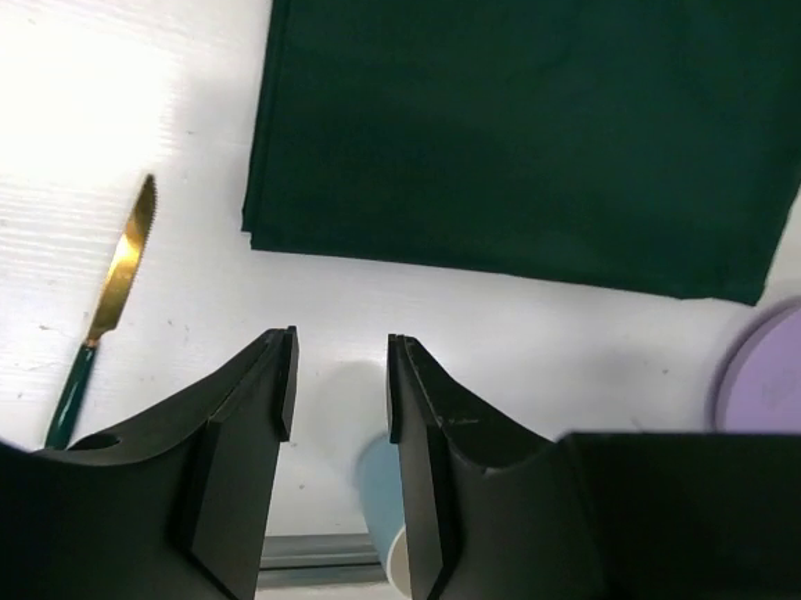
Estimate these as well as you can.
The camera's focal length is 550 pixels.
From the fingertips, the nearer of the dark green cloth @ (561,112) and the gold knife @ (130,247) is the gold knife.
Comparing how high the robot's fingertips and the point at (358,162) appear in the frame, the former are lower.
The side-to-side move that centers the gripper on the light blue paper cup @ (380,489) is 2.0 cm right.
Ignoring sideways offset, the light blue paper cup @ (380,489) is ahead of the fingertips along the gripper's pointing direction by 5.0 cm.
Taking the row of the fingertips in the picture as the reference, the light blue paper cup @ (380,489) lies below it.
